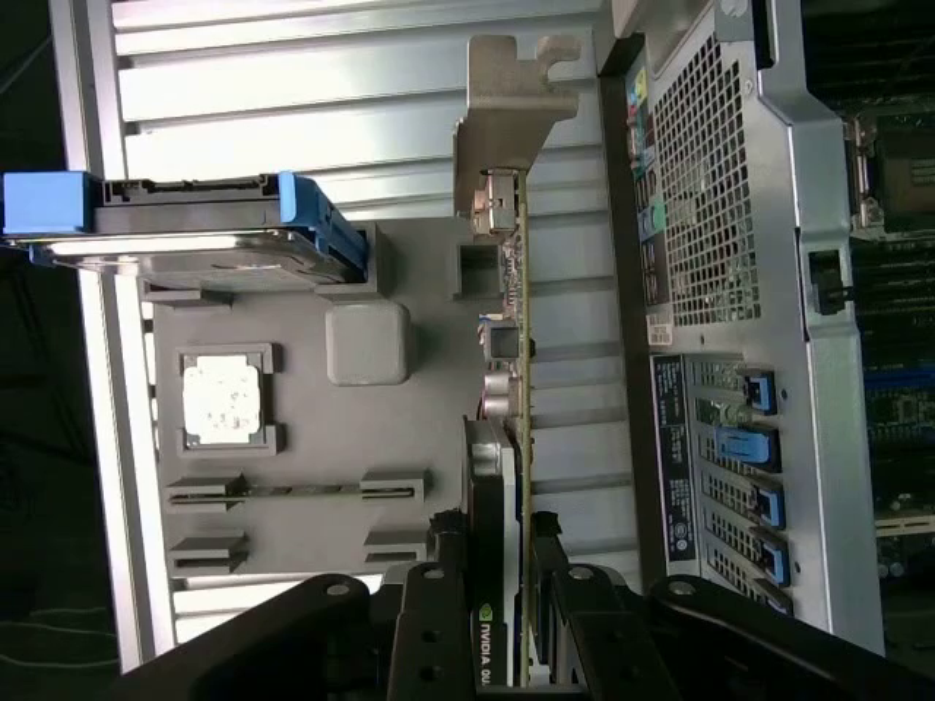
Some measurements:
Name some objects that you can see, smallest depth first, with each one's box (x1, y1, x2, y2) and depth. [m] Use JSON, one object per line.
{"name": "gray square block", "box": [326, 301, 409, 387], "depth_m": 0.201}
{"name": "silver computer case", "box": [614, 0, 882, 651], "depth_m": 0.206}

